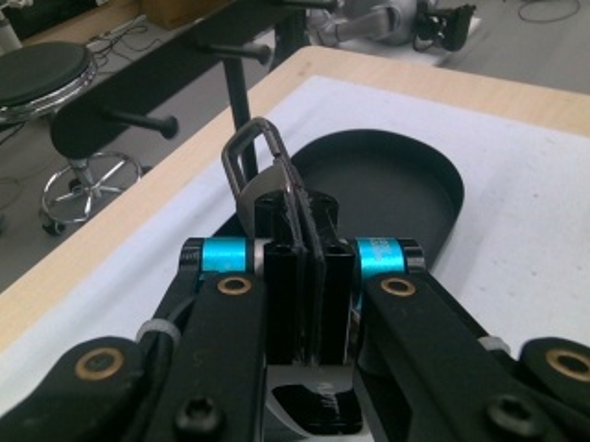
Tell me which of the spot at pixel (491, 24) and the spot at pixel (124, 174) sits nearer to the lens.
the spot at pixel (124, 174)
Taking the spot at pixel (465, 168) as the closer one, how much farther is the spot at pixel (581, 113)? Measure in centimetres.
7.6 cm
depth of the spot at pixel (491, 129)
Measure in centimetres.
43.8 cm
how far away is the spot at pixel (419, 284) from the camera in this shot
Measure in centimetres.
7.8 cm
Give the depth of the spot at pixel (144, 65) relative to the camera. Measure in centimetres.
17.0 cm
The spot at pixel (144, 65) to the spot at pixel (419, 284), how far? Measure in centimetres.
15.2 cm
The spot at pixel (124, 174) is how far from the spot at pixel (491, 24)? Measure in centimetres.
189.5 cm
